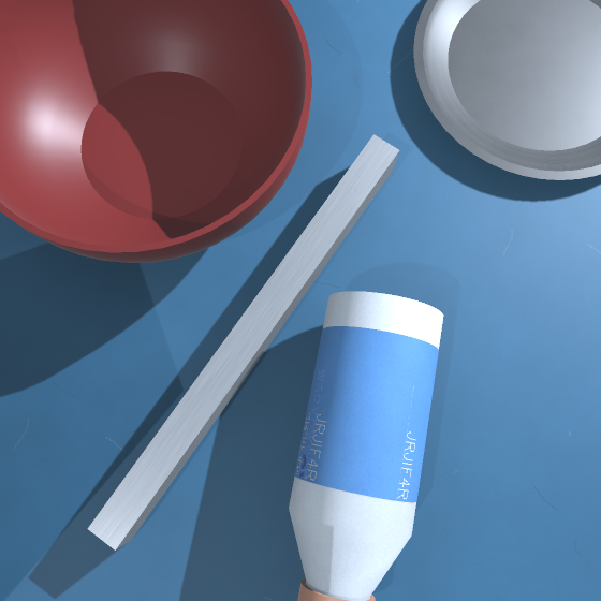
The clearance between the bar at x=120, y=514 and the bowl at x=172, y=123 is 21 mm.
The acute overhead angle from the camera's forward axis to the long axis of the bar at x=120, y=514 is 34°.
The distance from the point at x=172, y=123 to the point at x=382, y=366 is 169 mm.
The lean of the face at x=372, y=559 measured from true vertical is 54°.
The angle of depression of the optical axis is 77°.
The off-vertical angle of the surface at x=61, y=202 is 47°.
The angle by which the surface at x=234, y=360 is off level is 0°.
